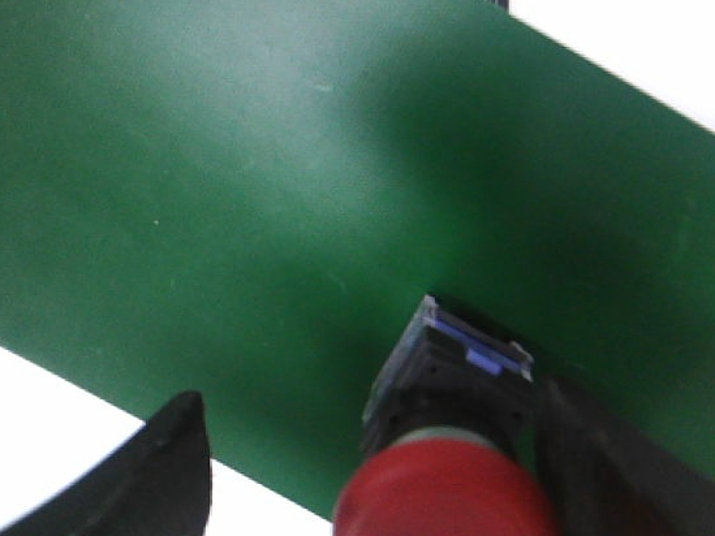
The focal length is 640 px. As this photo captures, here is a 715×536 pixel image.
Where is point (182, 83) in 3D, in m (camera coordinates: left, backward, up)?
(0.045, -0.166, 0.048)

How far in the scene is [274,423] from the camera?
189 mm

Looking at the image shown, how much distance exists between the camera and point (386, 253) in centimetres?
17.1

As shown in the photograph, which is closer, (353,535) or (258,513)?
(353,535)

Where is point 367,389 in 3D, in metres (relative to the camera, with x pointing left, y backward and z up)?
(-0.003, -0.183, -0.035)

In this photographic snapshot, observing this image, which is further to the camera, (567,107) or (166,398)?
(166,398)

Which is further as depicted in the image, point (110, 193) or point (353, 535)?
point (110, 193)

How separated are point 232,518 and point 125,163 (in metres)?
0.18

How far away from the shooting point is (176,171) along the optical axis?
0.17m

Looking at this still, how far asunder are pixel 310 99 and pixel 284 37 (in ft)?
0.05

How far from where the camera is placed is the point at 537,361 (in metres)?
0.17

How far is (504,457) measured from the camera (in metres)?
0.11

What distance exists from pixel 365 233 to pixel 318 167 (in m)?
0.02

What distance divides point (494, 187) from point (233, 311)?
7.9 centimetres

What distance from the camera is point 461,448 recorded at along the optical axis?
10.7 cm

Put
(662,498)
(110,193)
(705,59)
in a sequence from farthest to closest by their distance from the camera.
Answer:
(705,59)
(110,193)
(662,498)

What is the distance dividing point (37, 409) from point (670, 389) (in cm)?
25.0

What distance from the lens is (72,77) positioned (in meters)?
0.17

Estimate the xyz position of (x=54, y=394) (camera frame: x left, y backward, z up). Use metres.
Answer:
(0.130, -0.280, -0.054)

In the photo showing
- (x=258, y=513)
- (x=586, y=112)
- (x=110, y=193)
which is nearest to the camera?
(x=586, y=112)

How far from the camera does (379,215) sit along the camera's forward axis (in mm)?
169

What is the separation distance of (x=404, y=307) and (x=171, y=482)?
0.303 feet

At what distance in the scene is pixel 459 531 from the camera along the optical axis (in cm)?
10.1
